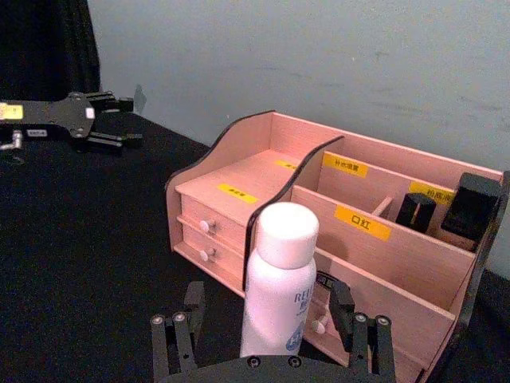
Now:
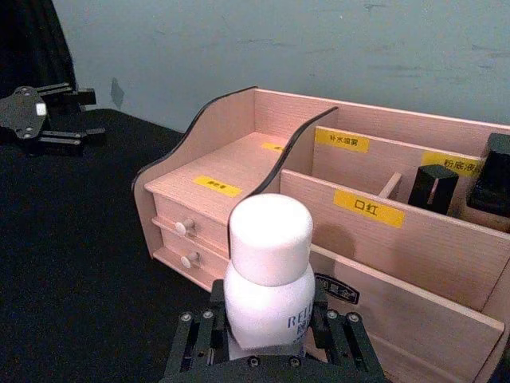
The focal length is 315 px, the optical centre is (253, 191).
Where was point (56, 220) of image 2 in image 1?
[85, 210]
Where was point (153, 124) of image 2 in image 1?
[171, 131]
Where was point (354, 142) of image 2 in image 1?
[355, 168]
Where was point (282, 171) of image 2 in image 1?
[294, 186]
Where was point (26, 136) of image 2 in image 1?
[78, 135]
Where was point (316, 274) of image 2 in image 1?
[317, 268]
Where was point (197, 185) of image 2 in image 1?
[220, 191]
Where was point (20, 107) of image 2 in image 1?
[73, 110]
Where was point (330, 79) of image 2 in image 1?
[338, 110]
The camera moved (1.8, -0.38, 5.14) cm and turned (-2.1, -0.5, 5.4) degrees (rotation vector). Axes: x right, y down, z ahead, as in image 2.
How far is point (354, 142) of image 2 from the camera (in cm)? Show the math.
Match in image 1: (355, 168)
Lens distortion: small
Without the rotation = (355, 168) rotated by (2.1, 0.5, -5.4) degrees = (355, 147)
Disparity in y = 147 - 142 = 5 px, too small to triangulate
Estimated depth ≈ 27.3 cm
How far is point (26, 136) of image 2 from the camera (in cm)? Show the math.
Match in image 1: (78, 135)
Lens distortion: small
Without the rotation = (78, 135) rotated by (2.1, 0.5, -5.4) degrees = (75, 140)
Disparity in x = 75 - 26 = 49 px
Pixels from centre = 75 - 253 = -178 px
Depth = (focal length * move right - pixels from centre * move ahead) / disparity = (315 * 1.8 - (-178) * 5.14) / 49 = (567 - (-914.92)) / 49 = 1481.92 / 49 = 30.2 cm
